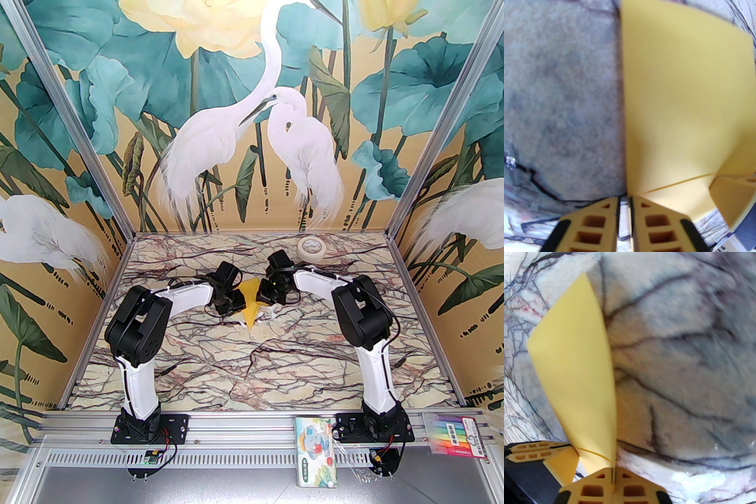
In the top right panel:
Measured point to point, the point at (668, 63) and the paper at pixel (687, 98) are 2.2 centimetres apart.
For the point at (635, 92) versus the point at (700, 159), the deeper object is the point at (700, 159).
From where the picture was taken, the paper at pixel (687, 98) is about 8.3 centimetres away.
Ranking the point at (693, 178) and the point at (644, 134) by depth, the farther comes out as the point at (693, 178).
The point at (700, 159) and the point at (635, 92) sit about 6.2 centimetres from each other.
